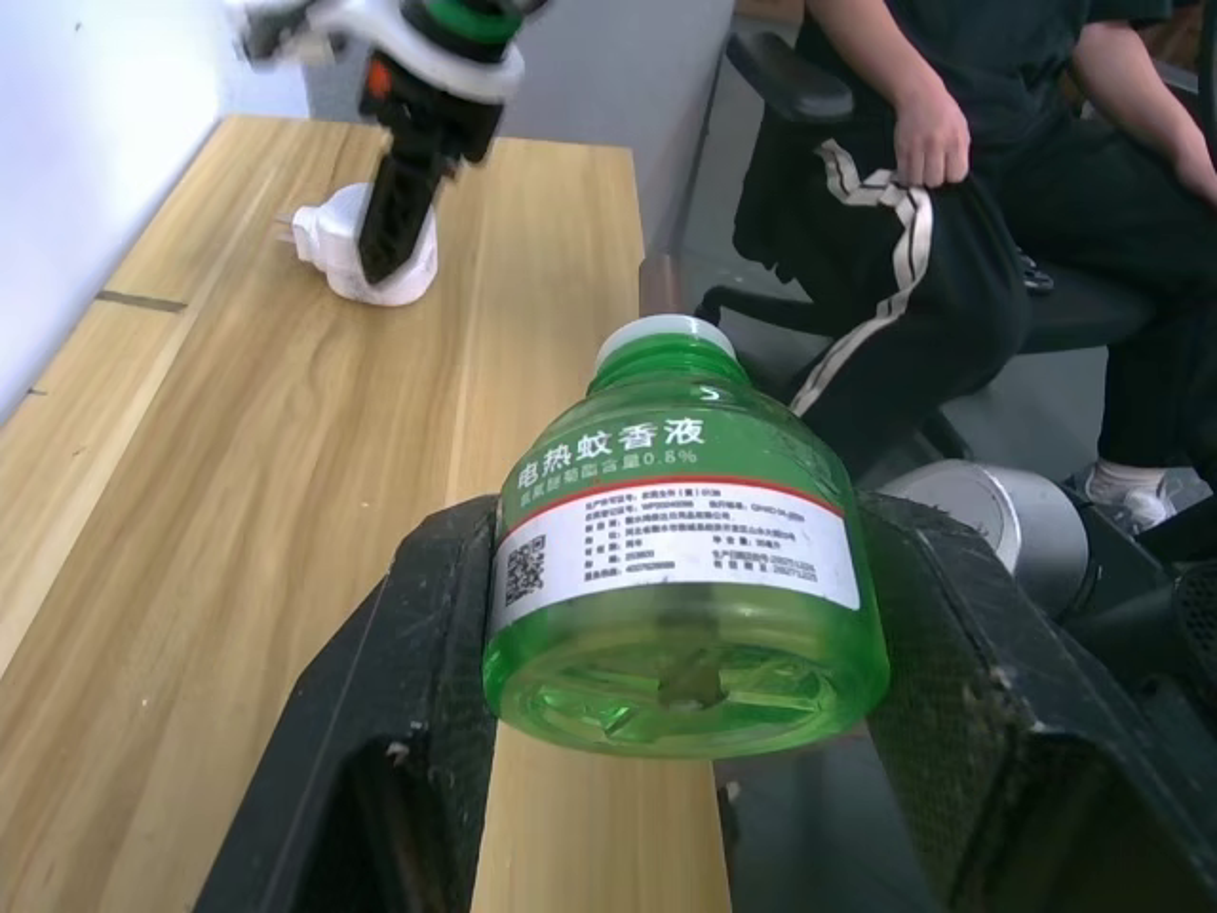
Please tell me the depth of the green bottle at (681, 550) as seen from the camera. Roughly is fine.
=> 7 cm.
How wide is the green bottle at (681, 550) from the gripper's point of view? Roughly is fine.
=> 4 cm.
